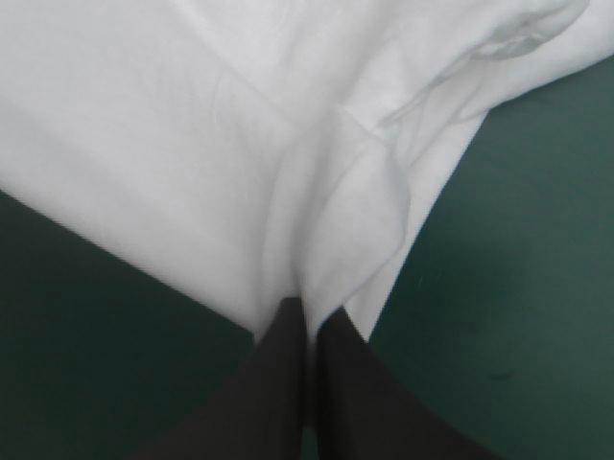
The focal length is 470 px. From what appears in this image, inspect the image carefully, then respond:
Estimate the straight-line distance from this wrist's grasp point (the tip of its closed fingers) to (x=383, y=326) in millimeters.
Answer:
68

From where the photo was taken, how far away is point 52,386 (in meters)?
0.21

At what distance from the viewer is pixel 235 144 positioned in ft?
0.58

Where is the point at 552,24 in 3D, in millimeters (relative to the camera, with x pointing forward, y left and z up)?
(143, -74, 55)

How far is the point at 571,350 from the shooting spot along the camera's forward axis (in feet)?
0.56

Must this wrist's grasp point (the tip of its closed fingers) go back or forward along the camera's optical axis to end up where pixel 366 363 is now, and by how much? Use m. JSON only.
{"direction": "back", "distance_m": 0.036}

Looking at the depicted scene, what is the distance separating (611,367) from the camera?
0.17 meters

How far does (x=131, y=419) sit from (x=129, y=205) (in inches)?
3.78

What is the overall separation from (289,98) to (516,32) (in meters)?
0.08

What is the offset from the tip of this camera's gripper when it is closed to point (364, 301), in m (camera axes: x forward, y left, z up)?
(0.047, -0.019, -0.001)

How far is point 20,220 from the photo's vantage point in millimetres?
204

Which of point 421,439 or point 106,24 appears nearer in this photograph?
point 421,439

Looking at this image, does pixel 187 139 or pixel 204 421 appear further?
pixel 187 139

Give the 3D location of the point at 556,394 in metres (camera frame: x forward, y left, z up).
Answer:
(0.172, -0.090, -0.067)

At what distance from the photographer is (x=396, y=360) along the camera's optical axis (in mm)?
182

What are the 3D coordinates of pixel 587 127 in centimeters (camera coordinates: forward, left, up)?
(16.5, -9.7, 2.8)

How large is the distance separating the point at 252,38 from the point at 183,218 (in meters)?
0.07

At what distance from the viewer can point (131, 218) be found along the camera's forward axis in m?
0.18

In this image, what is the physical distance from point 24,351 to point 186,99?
0.14m

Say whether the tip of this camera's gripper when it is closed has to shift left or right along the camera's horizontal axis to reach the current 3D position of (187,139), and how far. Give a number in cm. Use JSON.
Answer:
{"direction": "left", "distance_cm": 4.6}

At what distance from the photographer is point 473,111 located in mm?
161

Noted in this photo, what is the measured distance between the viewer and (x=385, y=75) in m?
0.15

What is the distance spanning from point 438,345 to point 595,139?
91 mm

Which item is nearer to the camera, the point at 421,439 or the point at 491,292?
the point at 421,439
